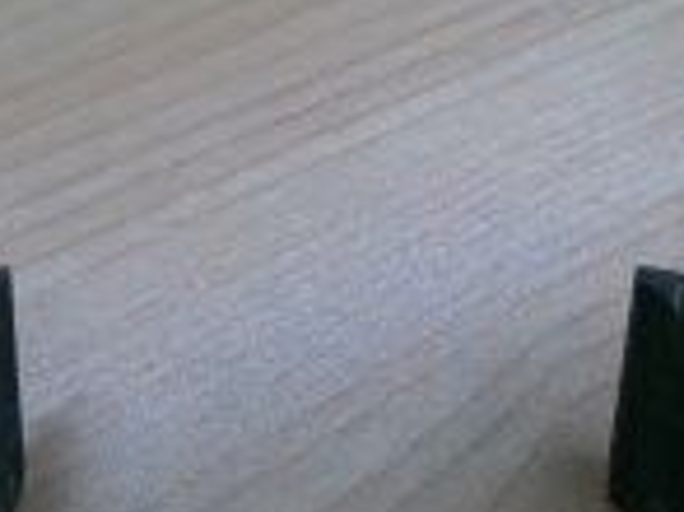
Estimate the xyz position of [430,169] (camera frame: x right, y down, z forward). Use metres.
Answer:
(0.011, -0.011, 0.130)

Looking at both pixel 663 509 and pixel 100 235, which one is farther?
pixel 100 235

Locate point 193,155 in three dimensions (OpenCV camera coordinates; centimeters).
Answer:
(-1.9, -1.3, 12.8)

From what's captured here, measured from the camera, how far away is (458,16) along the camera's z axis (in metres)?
0.144

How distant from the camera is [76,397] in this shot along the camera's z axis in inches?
4.30

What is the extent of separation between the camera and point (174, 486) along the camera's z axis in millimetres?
105

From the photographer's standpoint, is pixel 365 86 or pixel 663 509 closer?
pixel 663 509

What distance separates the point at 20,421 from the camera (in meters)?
0.101

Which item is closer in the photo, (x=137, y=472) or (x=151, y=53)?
(x=137, y=472)

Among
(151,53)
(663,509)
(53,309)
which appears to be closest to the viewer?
(663,509)

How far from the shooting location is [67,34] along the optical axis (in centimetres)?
13.7

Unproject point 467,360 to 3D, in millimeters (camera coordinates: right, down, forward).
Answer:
(14, 12, 116)

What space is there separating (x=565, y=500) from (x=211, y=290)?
1.78 inches

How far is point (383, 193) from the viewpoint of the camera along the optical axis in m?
0.127

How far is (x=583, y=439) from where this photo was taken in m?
0.112

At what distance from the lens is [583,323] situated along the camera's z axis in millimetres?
120

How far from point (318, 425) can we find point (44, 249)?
0.039 m

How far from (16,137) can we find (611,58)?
80 millimetres

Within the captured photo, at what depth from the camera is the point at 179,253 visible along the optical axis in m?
0.120

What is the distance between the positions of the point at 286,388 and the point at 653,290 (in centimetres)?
4.1

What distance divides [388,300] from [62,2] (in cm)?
6.4

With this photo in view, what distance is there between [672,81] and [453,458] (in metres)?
0.063

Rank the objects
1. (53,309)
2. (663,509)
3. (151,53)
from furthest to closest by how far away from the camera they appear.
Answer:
(151,53)
(53,309)
(663,509)
